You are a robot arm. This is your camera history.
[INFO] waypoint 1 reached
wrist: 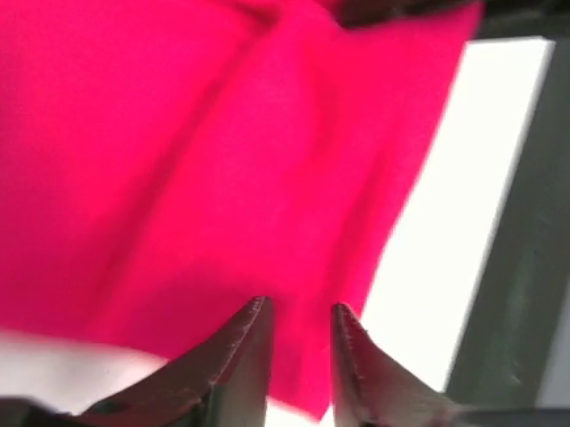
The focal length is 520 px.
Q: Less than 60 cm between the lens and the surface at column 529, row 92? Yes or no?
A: Yes
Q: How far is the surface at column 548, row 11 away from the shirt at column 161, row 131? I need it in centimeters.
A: 12.8
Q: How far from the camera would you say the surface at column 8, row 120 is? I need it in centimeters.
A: 15.9
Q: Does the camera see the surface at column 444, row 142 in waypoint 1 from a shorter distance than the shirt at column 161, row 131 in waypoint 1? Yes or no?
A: No
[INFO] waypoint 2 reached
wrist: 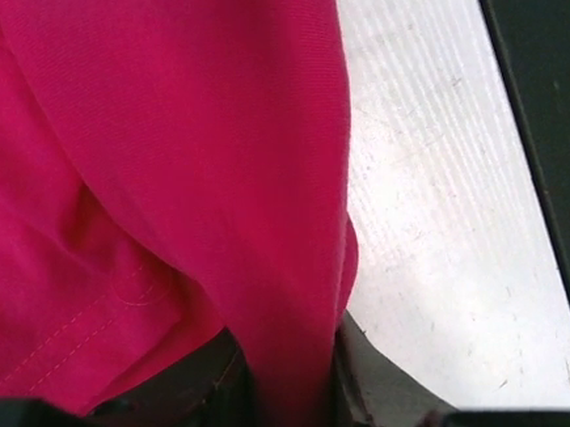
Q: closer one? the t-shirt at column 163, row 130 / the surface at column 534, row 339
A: t-shirt at column 163, row 130
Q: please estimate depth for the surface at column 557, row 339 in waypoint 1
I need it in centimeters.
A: 37.5
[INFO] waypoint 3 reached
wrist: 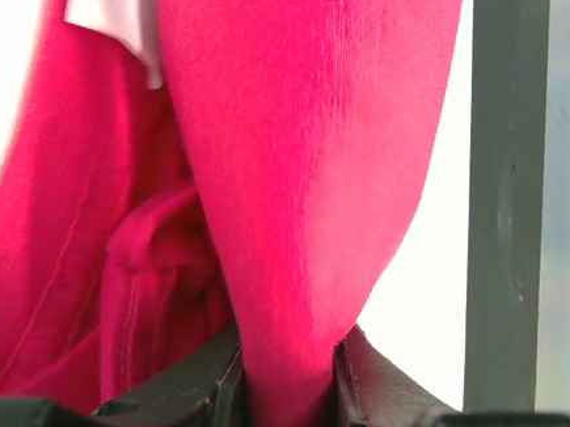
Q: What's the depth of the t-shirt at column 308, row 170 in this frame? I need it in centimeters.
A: 9.3
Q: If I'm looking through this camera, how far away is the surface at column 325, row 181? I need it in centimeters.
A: 9.5
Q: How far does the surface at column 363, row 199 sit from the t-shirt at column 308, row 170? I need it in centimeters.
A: 1.4
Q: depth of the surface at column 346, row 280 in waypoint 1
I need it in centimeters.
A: 18.6
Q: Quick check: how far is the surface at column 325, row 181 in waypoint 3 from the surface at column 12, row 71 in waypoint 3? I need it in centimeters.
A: 7.1
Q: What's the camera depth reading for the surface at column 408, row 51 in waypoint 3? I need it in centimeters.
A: 10.2
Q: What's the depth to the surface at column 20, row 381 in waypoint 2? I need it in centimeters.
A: 14.1
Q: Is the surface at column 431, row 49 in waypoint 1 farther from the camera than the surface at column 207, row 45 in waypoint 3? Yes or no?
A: Yes
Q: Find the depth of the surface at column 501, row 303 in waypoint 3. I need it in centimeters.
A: 33.1
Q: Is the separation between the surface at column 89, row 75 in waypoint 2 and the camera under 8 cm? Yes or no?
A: No
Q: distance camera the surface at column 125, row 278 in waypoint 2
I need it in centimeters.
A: 14.2
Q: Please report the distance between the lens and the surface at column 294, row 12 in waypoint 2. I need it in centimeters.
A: 11.5
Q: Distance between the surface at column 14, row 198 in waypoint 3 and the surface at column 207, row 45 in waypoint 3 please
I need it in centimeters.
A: 5.2
